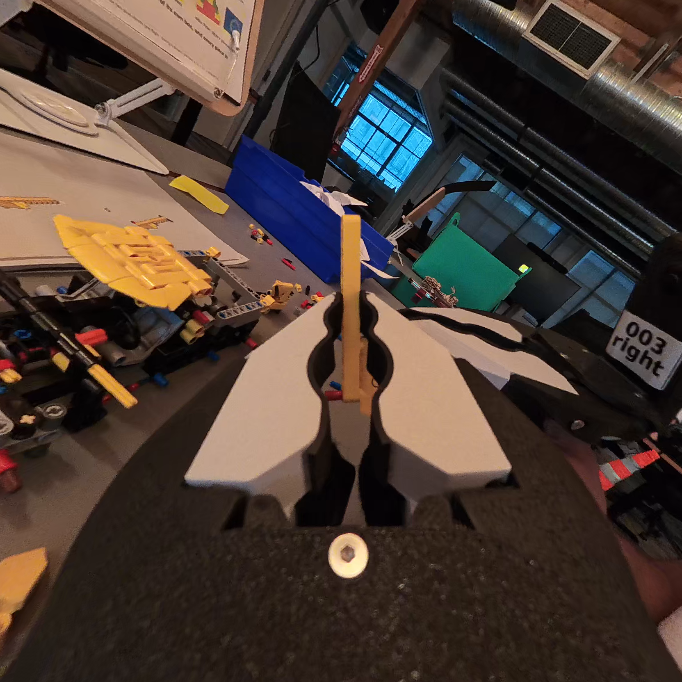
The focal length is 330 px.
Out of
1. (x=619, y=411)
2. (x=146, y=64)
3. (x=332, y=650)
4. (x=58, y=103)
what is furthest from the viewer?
(x=58, y=103)

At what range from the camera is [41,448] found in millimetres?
147

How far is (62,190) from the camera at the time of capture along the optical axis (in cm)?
29.4

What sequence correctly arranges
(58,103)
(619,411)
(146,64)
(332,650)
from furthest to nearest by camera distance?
(58,103) > (146,64) > (619,411) > (332,650)

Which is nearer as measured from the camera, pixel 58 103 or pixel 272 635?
pixel 272 635

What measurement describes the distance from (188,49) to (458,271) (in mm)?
1210

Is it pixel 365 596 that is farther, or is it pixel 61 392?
pixel 61 392

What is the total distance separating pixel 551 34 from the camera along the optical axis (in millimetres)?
2543

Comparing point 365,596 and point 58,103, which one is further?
point 58,103

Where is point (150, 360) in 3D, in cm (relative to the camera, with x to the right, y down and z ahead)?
(-10.9, 1.0, 19.7)

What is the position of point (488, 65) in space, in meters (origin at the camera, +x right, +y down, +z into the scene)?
(2.135, -3.986, 4.438)

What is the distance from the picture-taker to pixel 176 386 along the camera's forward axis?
0.214 meters

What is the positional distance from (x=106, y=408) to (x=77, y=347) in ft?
0.154

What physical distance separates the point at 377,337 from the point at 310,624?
2.83 inches

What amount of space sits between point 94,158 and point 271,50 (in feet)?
16.920

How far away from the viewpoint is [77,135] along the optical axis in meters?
0.394

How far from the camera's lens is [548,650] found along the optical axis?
0.042m

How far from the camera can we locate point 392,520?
0.695ft

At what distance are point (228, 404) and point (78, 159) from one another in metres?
0.425

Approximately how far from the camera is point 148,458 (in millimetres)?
71

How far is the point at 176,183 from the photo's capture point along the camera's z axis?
1.549 ft

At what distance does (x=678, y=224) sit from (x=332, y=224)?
5479 millimetres

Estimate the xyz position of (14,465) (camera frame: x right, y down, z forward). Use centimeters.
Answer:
(-11.4, 4.3, 12.5)
